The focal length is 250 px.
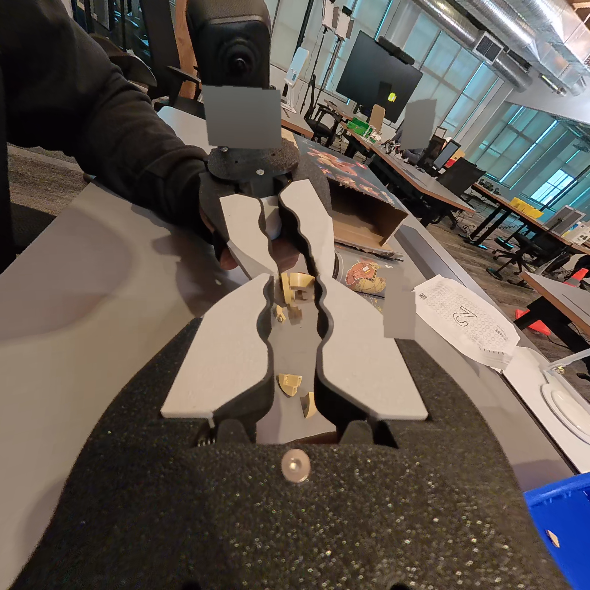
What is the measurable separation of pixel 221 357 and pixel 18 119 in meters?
0.352

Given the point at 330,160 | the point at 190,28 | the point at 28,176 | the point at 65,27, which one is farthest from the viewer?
the point at 28,176

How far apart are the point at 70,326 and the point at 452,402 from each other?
0.246 metres

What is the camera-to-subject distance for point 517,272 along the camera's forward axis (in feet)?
13.467

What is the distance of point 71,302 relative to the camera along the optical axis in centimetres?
20.1

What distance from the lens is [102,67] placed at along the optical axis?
0.870 feet

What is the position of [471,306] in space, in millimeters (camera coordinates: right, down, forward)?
(308, 20, 431)

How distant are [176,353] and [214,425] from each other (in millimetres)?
28

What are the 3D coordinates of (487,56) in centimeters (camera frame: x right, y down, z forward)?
(381.0, -471.6, 489.9)

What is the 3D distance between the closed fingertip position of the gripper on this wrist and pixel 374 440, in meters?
0.095

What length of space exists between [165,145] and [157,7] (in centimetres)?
217.2

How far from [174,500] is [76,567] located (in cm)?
1.4

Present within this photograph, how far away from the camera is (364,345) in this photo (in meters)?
0.084

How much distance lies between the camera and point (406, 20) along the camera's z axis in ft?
16.224

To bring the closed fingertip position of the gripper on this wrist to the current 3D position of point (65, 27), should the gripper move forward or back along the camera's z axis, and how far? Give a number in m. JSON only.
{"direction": "forward", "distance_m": 0.082}

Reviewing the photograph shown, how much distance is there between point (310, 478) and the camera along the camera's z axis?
4.8 centimetres

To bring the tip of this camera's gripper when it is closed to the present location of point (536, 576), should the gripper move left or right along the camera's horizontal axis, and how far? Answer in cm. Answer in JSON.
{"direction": "right", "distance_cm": 4.0}

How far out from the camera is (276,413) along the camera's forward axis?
201 millimetres

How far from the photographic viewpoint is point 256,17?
0.430 feet

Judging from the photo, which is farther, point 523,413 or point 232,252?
point 523,413

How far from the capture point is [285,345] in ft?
0.829

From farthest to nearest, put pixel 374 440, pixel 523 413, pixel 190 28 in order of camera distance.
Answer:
pixel 523 413, pixel 190 28, pixel 374 440

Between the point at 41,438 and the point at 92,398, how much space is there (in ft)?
0.092

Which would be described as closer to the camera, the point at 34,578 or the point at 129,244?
the point at 34,578

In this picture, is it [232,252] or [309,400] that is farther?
[309,400]

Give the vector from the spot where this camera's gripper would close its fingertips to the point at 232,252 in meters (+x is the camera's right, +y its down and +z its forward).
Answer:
(-0.040, -0.018, 0.016)

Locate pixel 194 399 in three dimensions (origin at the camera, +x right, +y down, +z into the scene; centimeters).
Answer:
(-2.7, 2.8, 6.5)
